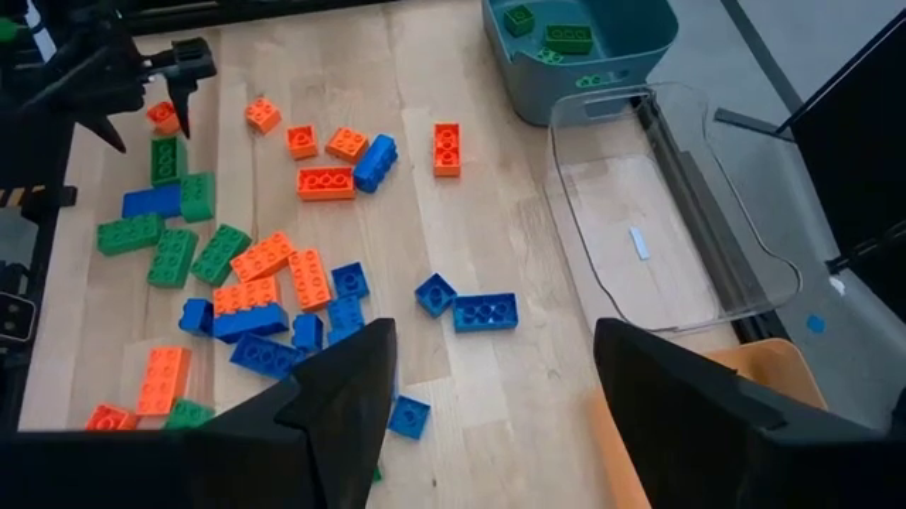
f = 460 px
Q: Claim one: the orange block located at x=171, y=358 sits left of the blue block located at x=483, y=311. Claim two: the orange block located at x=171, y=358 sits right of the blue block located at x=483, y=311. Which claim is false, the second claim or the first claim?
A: the second claim
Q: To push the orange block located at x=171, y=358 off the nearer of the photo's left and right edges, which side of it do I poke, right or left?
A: right
